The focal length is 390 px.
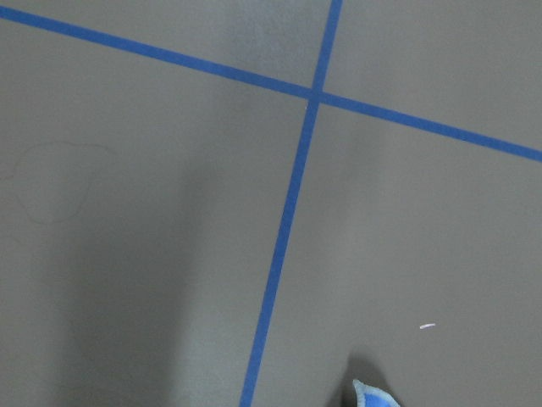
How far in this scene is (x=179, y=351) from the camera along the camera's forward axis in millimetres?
329

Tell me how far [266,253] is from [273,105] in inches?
5.13

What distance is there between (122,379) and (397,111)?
33.3cm

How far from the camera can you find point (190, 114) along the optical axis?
339 mm

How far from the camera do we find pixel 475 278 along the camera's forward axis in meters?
0.36

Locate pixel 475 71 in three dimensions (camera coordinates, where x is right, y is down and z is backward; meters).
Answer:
(0.192, -0.123, -0.369)

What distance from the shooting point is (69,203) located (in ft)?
1.07

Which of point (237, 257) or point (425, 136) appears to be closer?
point (237, 257)

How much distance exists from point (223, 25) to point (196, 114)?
0.08m

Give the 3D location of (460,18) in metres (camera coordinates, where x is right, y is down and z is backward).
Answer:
(0.178, -0.174, -0.369)

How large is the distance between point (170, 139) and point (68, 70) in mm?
103

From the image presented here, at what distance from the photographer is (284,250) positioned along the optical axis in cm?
34.2

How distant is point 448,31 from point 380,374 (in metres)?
0.32

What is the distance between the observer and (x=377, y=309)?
349 millimetres

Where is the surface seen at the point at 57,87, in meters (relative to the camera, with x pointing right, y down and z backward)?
(-0.181, -0.096, -0.328)

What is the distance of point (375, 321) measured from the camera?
1.141ft

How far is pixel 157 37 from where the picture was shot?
1.112 feet

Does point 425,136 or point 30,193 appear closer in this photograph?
point 30,193

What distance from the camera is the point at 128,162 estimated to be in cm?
33.2

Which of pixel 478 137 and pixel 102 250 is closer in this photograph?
pixel 102 250

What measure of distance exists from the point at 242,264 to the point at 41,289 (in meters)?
0.17
